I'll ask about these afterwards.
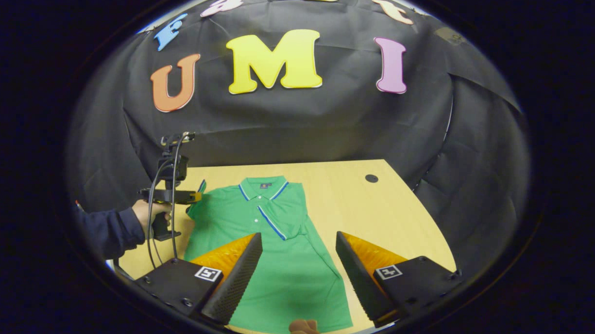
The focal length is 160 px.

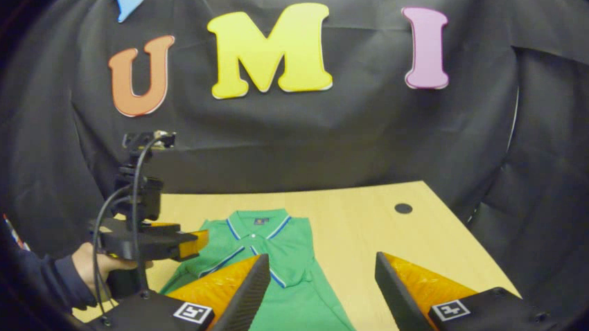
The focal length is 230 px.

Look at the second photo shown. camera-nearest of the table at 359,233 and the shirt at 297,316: the shirt
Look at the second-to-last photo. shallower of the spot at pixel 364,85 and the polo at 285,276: the polo at 285,276
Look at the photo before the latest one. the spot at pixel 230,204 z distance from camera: 46 centimetres
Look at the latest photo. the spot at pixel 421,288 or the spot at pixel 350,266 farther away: the spot at pixel 350,266
